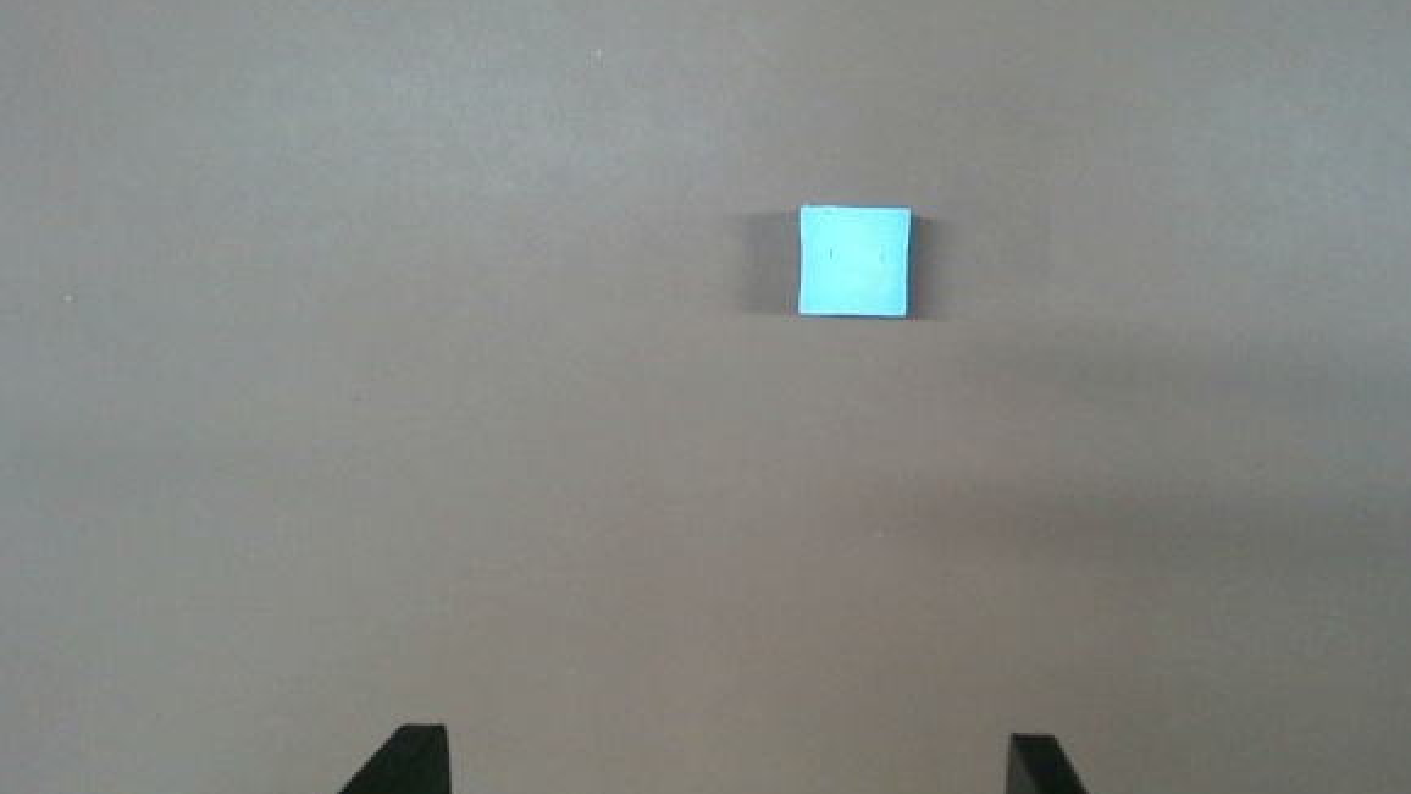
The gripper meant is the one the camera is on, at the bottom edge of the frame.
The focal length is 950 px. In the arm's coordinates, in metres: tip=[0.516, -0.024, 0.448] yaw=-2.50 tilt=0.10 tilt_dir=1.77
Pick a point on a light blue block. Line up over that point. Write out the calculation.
Light blue block: pixel (855, 247)
Going straight down, the gripper lands at: (802, 404)
Offset right in the image ≈ 0.032 m
Offset up in the image ≈ 0.097 m
Image right, in the arm's axes = (cos(yaw), sin(yaw)) = (cos(-2.50), sin(-2.50)) = (-0.801, -0.598)
Image up, in the arm's axes = (-sin(yaw), cos(yaw)) = (0.598, -0.801)
Move = offset right * image right + offset up * image up = 0.032 * (-0.801, -0.598) + 0.097 * (0.598, -0.801) = (0.032, -0.097) m
Target = tip + move = (0.516, -0.024) + (0.032, -0.097) = (0.548, -0.121) m
Distance to move = sqrt(0.032^2 + (-0.097)^2) = 0.102 m
Already lined up (within 0.02 m)? 0.102 >= 0.02, so no
